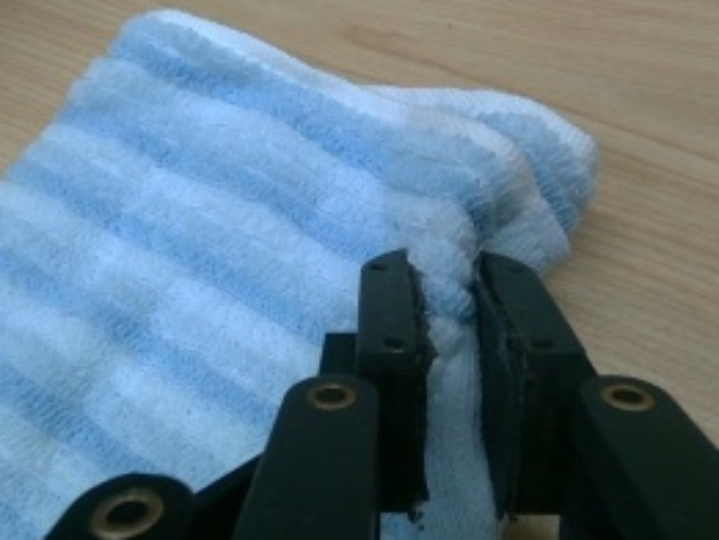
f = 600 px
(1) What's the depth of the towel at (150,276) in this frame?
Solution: around 99 mm
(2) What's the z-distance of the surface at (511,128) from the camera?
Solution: around 99 mm
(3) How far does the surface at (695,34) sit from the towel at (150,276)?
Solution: around 137 mm
